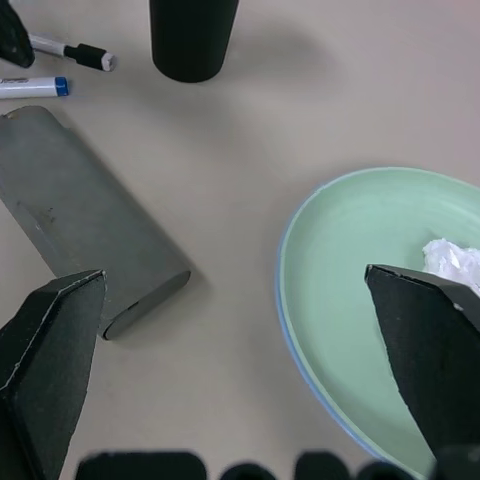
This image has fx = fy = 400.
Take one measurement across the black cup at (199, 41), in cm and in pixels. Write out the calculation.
Physical span ≈ 5.7 cm
Endpoints: (152, 41), (228, 41)
Span in the image = 228 - 152 = 76 px
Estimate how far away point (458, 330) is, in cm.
6.9
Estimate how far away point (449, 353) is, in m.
0.071
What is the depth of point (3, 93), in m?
0.292
